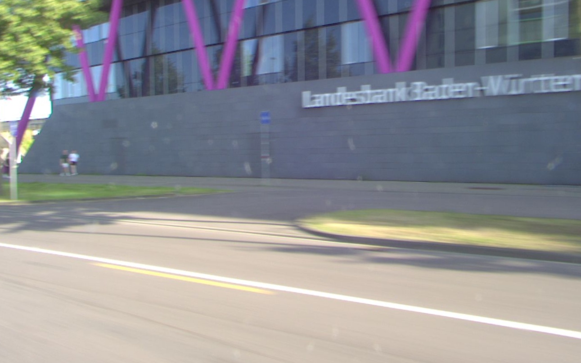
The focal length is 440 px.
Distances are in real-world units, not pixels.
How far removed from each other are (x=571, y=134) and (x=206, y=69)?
19.2 metres

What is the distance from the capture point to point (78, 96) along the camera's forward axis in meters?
36.6

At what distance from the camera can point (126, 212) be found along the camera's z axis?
1305cm

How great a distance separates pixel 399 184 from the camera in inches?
751

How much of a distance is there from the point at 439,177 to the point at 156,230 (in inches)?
532

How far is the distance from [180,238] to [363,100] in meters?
14.3

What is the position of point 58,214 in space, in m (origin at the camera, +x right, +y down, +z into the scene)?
(-6.61, 0.89, 13.07)

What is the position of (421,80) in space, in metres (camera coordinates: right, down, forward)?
(5.94, -4.40, 19.48)

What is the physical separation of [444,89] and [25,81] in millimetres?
17673

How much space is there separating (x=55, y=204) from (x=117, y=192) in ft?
11.8

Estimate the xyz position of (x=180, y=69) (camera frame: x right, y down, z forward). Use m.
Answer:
(-7.28, -7.18, 29.42)

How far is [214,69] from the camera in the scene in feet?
91.4

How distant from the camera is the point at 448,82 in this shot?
18.8m

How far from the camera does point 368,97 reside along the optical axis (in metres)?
20.9

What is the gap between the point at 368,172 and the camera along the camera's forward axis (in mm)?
21092

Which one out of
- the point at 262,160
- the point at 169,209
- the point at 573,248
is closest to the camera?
the point at 573,248

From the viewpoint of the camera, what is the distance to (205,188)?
19.6m

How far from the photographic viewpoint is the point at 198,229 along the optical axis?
9.95m

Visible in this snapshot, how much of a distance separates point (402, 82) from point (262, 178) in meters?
9.00

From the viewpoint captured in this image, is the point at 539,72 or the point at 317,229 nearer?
the point at 317,229

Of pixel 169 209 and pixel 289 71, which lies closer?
pixel 169 209

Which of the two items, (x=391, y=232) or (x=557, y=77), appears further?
(x=557, y=77)

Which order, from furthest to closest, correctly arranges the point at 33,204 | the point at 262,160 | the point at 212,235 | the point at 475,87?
the point at 262,160
the point at 475,87
the point at 33,204
the point at 212,235
